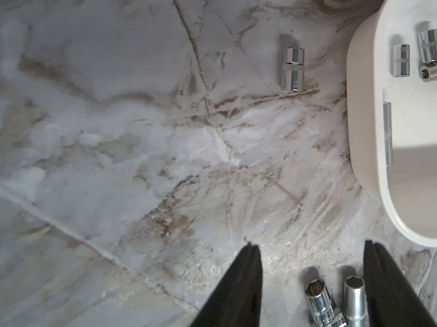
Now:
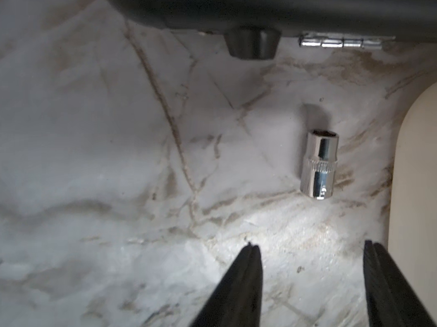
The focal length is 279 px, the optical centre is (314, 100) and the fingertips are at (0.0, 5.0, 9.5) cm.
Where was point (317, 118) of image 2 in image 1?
[290, 44]
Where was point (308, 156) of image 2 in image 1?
[285, 63]
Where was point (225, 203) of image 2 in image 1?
[229, 100]
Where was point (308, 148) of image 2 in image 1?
[284, 59]
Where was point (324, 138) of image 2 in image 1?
[295, 48]
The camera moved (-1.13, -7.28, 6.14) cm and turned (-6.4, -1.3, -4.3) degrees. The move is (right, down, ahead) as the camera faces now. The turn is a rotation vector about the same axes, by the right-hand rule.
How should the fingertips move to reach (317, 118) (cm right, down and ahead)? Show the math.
Match in image 1: (290, 44)
Lens distortion: small
With the camera's turn undone = (290, 44) rotated by (6.4, 1.3, 4.3) degrees = (301, 9)
Shift in y = 9 - 118 = -109 px
Pixels from centre = 9 - 100 = -91 px
Depth = (focal length · move down - pixels from centre · move ahead) / shift = (279 · (-7.28) - (-91) · 6.14) / (-109) = (-2031.12 - (-558.74)) / (-109) = -1472.38 / (-109) = 13.5 cm
Right of the camera = (x - centre x) · depth / focal length = (317 - 314) · 13.5 / 279 = 0.1 cm
Down from the camera = (y - centre y) · depth / focal length = (118 - 100) · 13.5 / 279 = 0.9 cm
Offset = (right, down, depth) - fingertips = (0.1, 0.9, 13.5) - (0.0, 5.0, 9.5) = (0.1, -4.1, 4.0) cm
Would the fingertips close on that exact spot? no
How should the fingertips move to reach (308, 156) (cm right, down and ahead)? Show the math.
Match in image 1: (285, 63)
Lens distortion: small
With the camera's turn undone = (285, 63) rotated by (6.4, 1.3, 4.3) degrees = (295, 29)
Shift in y = 29 - 156 = -127 px
Pixels from centre = 29 - 100 = -71 px
Depth = (focal length · move down - pixels from centre · move ahead) / shift = (279 · (-7.28) - (-71) · 6.14) / (-127) = (-2031.12 - (-435.94)) / (-127) = -1595.18 / (-127) = 12.6 cm
Right of the camera = (x - centre x) · depth / focal length = (308 - 314) · 12.6 / 279 = -0.3 cm
Down from the camera = (y - centre y) · depth / focal length = (156 - 100) · 12.6 / 279 = 2.5 cm
Offset = (right, down, depth) - fingertips = (-0.3, 2.5, 12.6) - (0.0, 5.0, 9.5) = (-0.3, -2.5, 3.1) cm
Would the fingertips close on that exact spot? no
